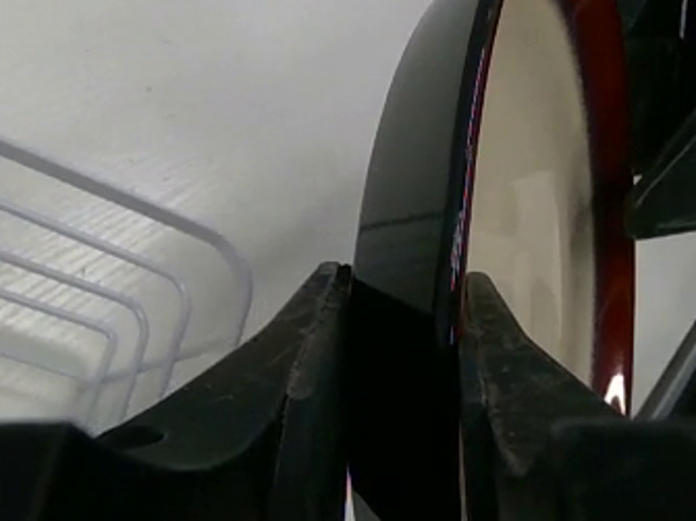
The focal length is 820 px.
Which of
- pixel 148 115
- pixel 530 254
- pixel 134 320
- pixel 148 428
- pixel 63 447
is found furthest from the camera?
pixel 148 115

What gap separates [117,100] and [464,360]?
34.6 cm

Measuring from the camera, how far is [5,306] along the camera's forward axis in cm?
35.4

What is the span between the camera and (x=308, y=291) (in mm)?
127

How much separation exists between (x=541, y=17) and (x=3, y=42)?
27.3 centimetres

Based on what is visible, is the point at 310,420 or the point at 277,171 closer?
the point at 310,420

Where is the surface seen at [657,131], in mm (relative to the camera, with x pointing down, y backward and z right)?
(-47, -288, 115)

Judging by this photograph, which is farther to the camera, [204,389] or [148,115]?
[148,115]

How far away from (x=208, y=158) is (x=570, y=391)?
357 millimetres

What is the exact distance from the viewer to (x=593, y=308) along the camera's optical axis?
284 millimetres

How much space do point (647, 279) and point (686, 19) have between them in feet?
1.07

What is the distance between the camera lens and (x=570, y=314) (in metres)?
0.27

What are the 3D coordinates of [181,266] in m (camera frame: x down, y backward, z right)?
(0.002, -0.400, -0.078)

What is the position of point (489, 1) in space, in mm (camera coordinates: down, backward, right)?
(-45, -135, 24)

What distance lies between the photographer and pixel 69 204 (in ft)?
1.25

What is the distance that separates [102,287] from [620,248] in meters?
0.22

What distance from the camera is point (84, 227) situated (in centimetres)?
38.0

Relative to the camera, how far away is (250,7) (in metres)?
0.47

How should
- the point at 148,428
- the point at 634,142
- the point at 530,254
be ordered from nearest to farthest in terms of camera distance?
the point at 148,428
the point at 530,254
the point at 634,142

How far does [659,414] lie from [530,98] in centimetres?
38.4

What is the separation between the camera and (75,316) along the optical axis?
0.36 meters

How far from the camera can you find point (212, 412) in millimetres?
84

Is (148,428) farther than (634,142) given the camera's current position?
No
